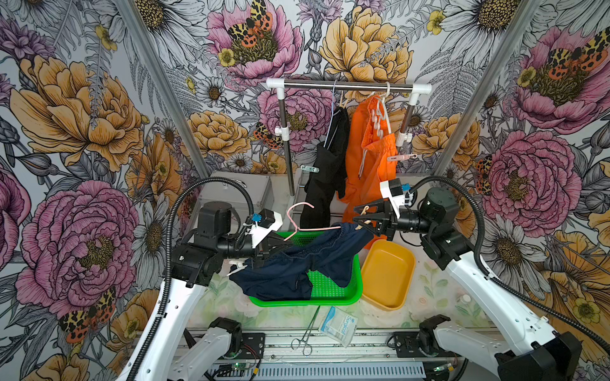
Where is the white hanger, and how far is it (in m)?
(386, 114), 0.704 m
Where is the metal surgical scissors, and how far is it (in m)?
(307, 350), 0.751 m
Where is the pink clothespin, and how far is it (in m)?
(391, 158), 0.675 m
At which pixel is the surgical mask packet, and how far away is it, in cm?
(339, 325), 78.9 cm
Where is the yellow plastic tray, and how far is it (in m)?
(388, 267), 0.930 m
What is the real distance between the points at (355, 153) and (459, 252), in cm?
58.6
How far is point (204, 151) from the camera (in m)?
1.16
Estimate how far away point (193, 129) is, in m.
1.06
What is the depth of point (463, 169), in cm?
106.6
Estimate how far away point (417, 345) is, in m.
0.75
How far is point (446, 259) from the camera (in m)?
0.52
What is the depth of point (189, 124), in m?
1.04
